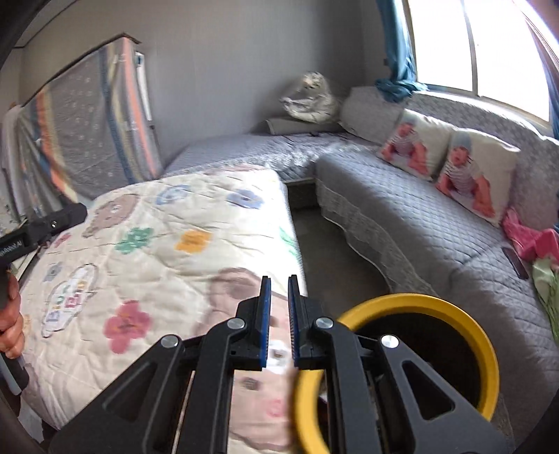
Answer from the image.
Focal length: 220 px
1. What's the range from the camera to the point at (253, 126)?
195.2 centimetres
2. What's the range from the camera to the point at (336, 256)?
107.7 centimetres
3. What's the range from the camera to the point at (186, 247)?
32.9 centimetres
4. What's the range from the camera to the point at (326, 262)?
105.3 centimetres
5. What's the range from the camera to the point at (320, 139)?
150.2 centimetres
